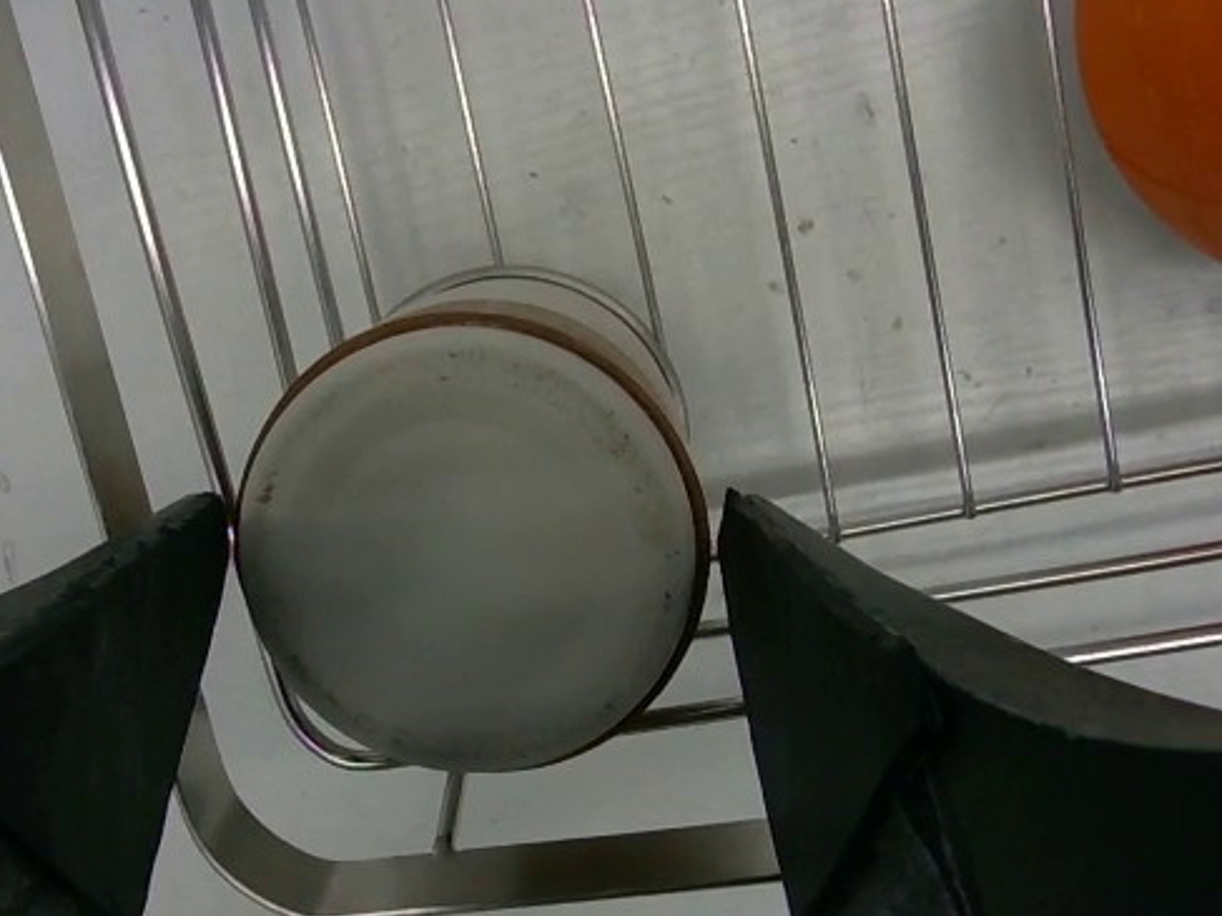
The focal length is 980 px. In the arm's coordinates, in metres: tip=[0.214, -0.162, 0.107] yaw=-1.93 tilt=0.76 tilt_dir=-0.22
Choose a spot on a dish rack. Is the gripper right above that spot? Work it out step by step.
Dish rack: pixel (277, 872)
Spot straight below the gripper: (463, 563)
Offset right in the picture ≈ -0.028 m
Offset up in the picture ≈ -0.048 m
Picture right, in the arm's axes = (cos(yaw), sin(yaw)) = (cos(-1.93), sin(-1.93)) = (-0.352, -0.936)
Picture up, in the arm's axes = (-sin(yaw), cos(yaw)) = (0.936, -0.352)
Move = offset right · picture right + offset up · picture up = -0.028 · (-0.352, -0.936) + (-0.048) · (0.936, -0.352) = (-0.035, 0.043) m
Goal = tip + move = (0.214, -0.162) + (-0.035, 0.043) = (0.179, -0.119) m
Length of the move = √((-0.035)² + 0.043²) = 0.055 m
Lined up (within 0.02 m)? 0.055 ≥ 0.02, so no
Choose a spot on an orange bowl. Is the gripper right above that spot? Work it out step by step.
Orange bowl: pixel (1190, 3)
Spot straight below the gripper: (463, 563)
Offset right in the picture ≈ 0.118 m
Offset up in the picture ≈ 0.090 m
Picture right, in the arm's axes = (cos(yaw), sin(yaw)) = (cos(-1.93), sin(-1.93)) = (-0.352, -0.936)
Picture up, in the arm's axes = (-sin(yaw), cos(yaw)) = (0.936, -0.352)
Move = offset right · picture right + offset up · picture up = 0.118 · (-0.352, -0.936) + 0.090 · (0.936, -0.352) = (0.043, -0.142) m
Goal = tip + move = (0.214, -0.162) + (0.043, -0.142) = (0.257, -0.304) m
Length of the move = √(0.043² + (-0.142)²) = 0.148 m
Lined up (within 0.02 m)? 0.148 ≥ 0.02, so no
